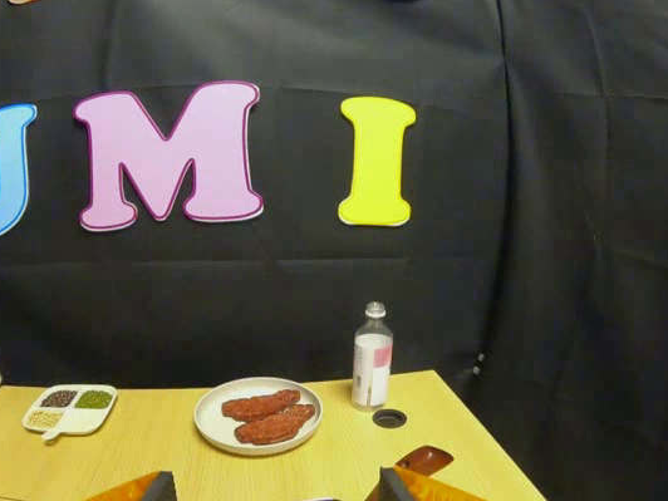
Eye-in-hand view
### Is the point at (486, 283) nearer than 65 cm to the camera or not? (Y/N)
N

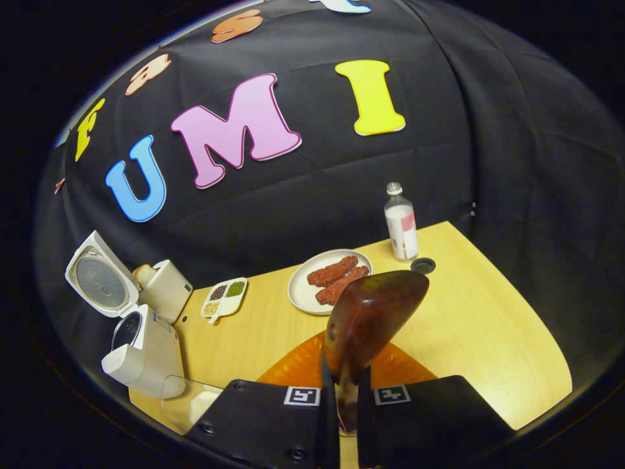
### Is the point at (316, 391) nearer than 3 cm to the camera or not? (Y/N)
N

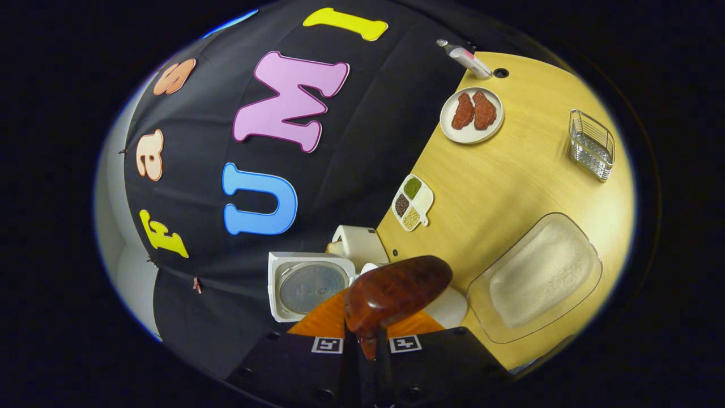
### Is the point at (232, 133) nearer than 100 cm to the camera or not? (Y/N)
Y

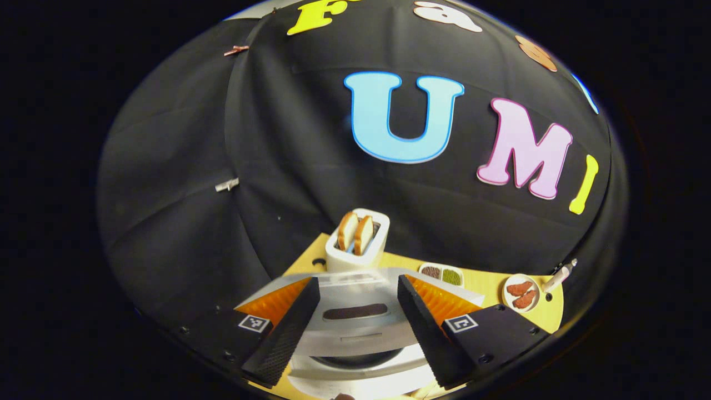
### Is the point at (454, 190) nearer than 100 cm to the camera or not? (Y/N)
Y

